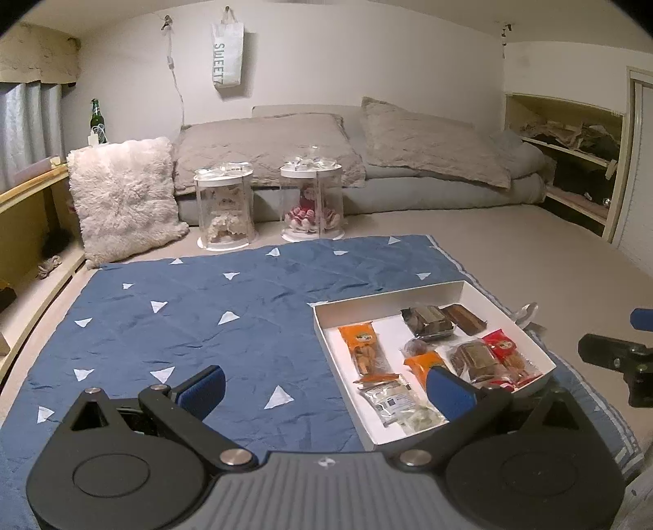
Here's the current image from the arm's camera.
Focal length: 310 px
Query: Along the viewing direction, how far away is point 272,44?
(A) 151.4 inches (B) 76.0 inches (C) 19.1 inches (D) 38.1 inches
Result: (D) 38.1 inches
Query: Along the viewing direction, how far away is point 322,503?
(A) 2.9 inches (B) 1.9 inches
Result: (B) 1.9 inches
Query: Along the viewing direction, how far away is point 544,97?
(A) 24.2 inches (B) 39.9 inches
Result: (B) 39.9 inches
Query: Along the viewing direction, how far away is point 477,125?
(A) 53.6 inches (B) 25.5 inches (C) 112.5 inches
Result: (A) 53.6 inches
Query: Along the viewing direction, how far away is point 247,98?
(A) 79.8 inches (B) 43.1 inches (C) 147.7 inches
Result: (B) 43.1 inches
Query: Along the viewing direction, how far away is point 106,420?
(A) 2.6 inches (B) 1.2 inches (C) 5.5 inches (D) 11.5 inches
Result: (A) 2.6 inches
